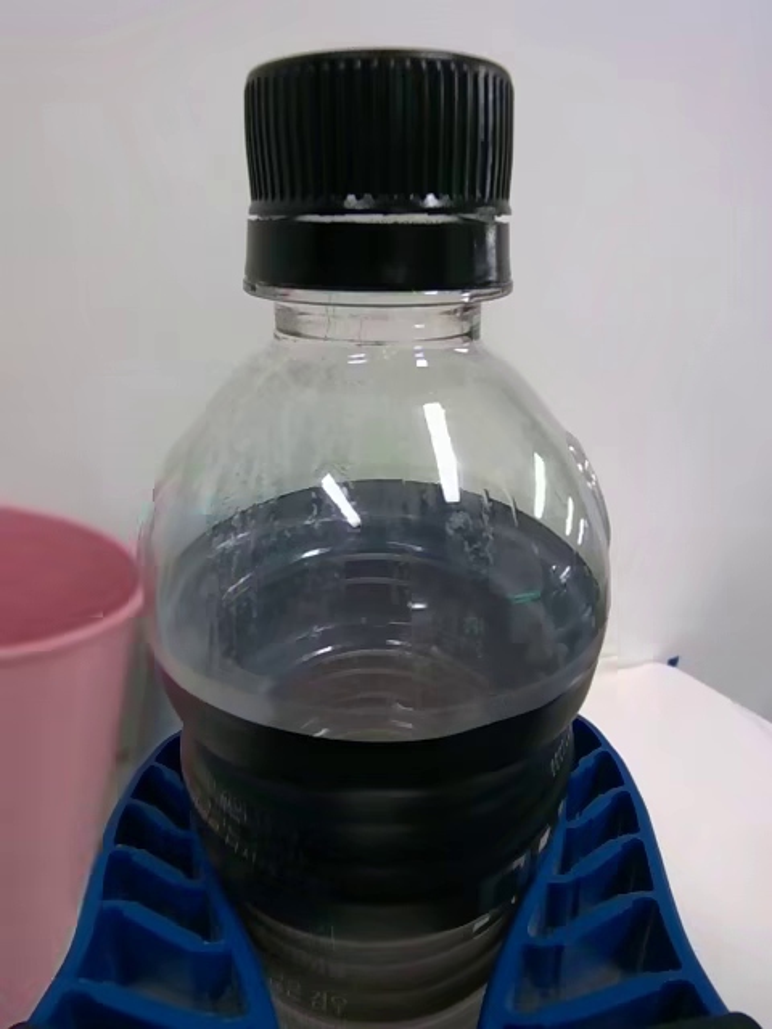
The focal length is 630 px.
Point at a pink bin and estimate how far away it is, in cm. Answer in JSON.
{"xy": [58, 709], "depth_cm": 24.6}
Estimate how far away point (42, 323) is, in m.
0.358
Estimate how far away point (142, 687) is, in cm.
35.5
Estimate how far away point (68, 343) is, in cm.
36.8
